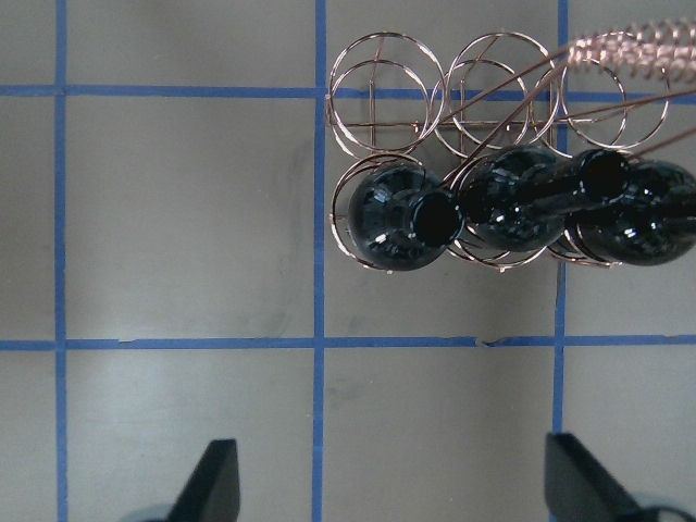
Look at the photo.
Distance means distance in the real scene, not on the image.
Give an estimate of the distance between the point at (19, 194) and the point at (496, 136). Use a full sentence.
The 3D distance between the point at (19, 194) and the point at (496, 136) comes to 45.9 cm.

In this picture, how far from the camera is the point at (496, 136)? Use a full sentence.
The depth at the point at (496, 136) is 49.0 cm.

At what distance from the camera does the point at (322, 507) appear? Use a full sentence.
From where the picture was taken, the point at (322, 507) is about 49.8 cm away.

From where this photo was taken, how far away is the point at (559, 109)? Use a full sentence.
The photo places the point at (559, 109) at a depth of 49.4 cm.

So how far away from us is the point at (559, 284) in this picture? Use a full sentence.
The photo places the point at (559, 284) at a depth of 50.1 cm.

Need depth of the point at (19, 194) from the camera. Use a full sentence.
Judging by eye, the point at (19, 194) is 47.1 cm from the camera.

